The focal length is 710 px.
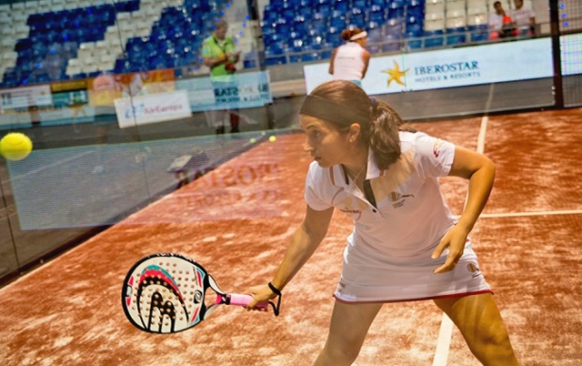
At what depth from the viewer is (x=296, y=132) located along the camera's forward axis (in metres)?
11.0

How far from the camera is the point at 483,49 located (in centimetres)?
1080

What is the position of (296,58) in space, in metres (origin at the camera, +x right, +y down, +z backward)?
(0.08, -2.10, -12.05)

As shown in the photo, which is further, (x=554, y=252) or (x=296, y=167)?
(x=296, y=167)

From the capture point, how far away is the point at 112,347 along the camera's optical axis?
396 centimetres

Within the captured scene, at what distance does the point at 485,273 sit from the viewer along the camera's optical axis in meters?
4.29

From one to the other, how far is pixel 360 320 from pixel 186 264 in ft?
2.07

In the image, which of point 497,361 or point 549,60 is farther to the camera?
point 549,60

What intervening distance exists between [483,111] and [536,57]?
109 centimetres

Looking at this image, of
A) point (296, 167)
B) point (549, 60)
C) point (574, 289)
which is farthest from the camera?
point (549, 60)

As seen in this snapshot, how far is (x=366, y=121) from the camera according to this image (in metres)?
2.23

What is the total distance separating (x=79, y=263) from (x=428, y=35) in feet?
24.2

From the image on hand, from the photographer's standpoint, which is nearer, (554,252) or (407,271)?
(407,271)

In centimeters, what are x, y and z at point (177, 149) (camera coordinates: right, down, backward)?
(-164, -48, -1034)

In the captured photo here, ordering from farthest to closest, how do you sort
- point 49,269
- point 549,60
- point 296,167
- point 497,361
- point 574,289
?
point 549,60 > point 296,167 > point 49,269 > point 574,289 > point 497,361

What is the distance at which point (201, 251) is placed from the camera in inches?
221

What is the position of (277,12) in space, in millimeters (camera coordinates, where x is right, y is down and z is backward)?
(-221, -2855, -11914)

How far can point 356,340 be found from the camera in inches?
94.1

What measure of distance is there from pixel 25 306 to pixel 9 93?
6661mm

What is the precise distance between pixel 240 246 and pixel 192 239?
581 mm

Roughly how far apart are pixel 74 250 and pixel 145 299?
4.01 metres

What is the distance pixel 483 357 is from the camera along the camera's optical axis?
88.6 inches

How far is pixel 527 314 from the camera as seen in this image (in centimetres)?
364
